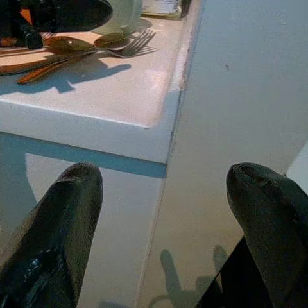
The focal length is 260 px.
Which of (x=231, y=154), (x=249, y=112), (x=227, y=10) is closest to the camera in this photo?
(x=227, y=10)

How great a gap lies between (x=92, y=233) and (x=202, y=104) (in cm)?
12.8

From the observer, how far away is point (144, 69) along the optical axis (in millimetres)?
287

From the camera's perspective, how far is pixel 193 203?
0.837ft

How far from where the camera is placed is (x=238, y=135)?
0.196 meters

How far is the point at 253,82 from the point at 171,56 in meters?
0.176

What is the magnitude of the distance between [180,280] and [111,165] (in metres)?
0.218

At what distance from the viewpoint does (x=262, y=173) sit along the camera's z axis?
0.086 m

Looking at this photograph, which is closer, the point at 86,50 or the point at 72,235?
the point at 72,235

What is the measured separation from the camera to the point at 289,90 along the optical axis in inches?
6.62

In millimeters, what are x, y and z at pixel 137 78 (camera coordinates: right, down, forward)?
(-18, -78, 268)

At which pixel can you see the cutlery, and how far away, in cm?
(79, 47), 31.2 cm

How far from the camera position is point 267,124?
0.186 m

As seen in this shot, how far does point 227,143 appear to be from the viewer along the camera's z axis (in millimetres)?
203

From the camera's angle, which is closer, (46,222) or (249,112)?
(46,222)

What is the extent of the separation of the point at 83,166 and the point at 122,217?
8.71 inches

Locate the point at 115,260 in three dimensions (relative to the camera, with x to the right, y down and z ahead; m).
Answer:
(-0.057, 0.158, 0.383)

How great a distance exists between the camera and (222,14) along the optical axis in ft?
0.487
